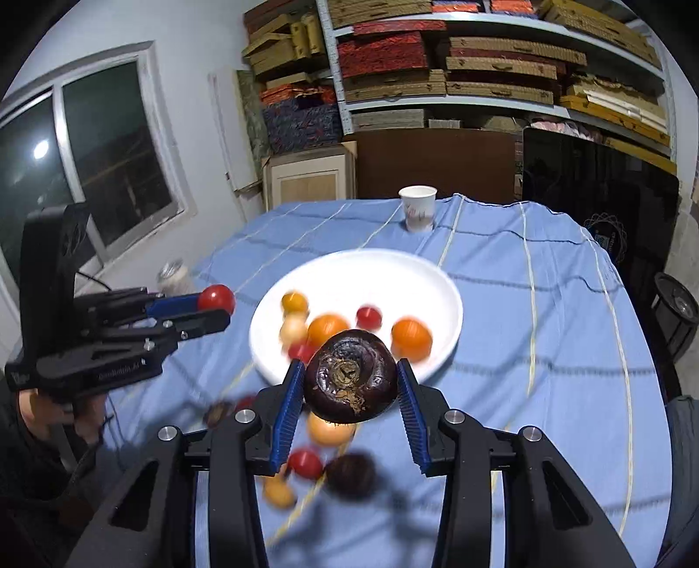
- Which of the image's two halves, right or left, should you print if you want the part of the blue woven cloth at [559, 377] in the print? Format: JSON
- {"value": "right"}
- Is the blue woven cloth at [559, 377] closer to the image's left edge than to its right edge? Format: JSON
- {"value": "no"}
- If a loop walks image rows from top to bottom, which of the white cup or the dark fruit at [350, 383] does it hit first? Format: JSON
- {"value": "the white cup"}
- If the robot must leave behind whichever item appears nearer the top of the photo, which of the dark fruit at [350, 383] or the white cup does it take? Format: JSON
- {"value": "the dark fruit"}
